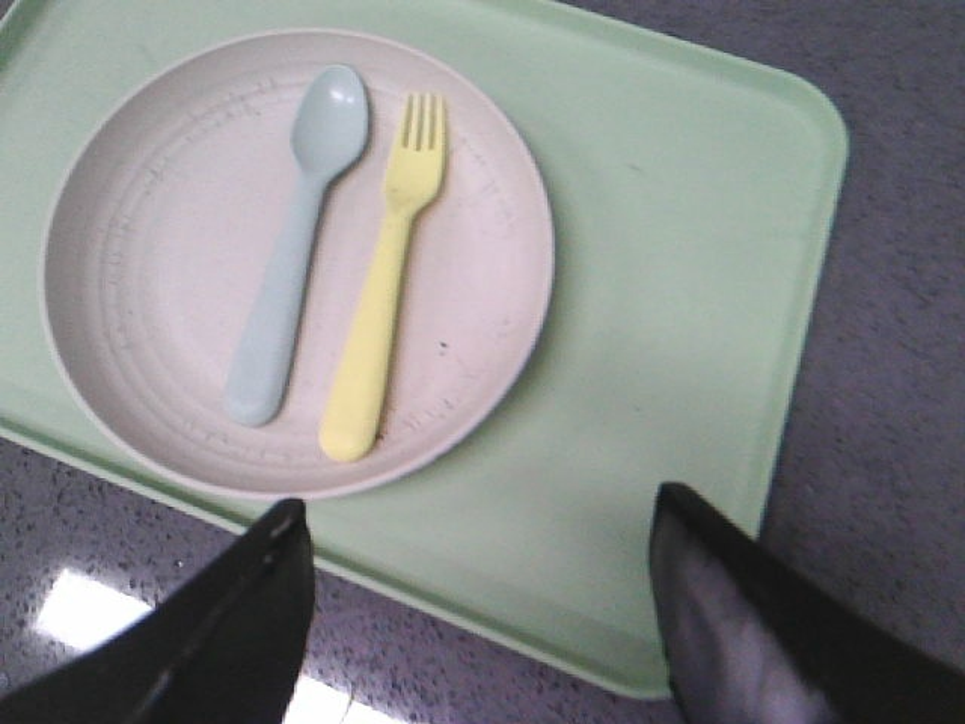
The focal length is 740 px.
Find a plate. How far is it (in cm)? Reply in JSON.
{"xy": [169, 211], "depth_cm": 31.7}
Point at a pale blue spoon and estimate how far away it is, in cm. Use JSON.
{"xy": [329, 134], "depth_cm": 32.3}
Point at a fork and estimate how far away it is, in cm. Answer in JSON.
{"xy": [416, 157], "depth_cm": 32.4}
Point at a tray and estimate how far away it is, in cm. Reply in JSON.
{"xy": [691, 162], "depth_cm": 33.2}
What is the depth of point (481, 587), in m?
0.276
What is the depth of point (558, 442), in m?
0.294
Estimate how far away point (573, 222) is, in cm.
32.4
